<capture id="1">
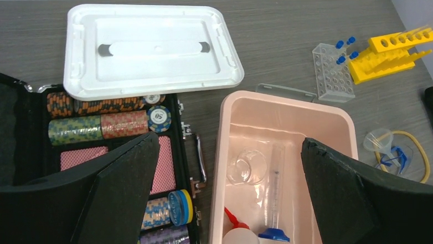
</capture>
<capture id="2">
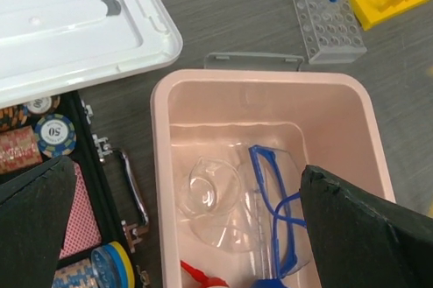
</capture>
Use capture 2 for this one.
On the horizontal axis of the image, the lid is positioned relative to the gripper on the left.
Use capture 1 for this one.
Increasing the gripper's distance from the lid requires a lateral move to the right.
